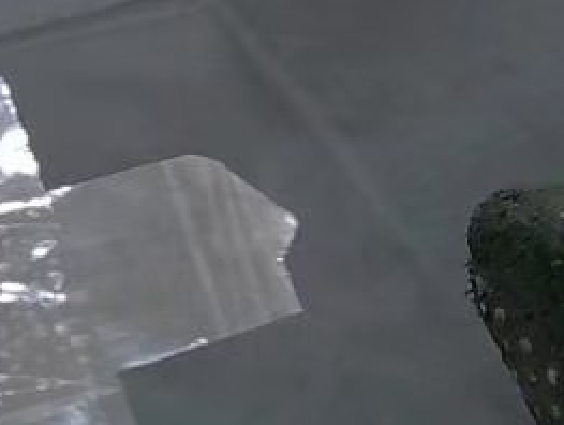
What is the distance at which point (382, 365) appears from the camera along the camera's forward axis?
187 millimetres

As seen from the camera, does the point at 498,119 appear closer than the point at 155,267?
No

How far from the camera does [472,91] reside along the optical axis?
0.812 ft

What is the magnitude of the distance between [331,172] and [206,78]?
0.047 m

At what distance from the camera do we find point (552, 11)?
27.5cm

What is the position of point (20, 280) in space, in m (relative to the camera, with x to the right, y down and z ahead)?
(-0.059, 0.015, 0.192)

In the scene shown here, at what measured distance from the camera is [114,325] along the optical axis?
0.187 meters

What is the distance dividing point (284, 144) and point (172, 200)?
0.035 meters

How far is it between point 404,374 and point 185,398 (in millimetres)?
45

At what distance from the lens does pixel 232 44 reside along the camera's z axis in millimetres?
253

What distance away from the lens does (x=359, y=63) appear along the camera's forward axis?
0.825 feet

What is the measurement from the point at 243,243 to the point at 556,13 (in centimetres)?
13.2

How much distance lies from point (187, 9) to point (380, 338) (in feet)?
0.403

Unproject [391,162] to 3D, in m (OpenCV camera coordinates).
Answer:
(0.027, -0.013, 0.227)

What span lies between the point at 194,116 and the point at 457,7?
0.310 feet

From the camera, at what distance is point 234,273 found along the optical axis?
19.9 centimetres

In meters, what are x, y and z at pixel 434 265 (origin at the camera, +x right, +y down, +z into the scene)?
(0.034, 0.012, 0.207)

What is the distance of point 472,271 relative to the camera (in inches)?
4.19

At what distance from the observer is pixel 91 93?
0.234m

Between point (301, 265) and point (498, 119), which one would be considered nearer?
point (301, 265)

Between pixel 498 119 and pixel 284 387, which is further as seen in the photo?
pixel 498 119
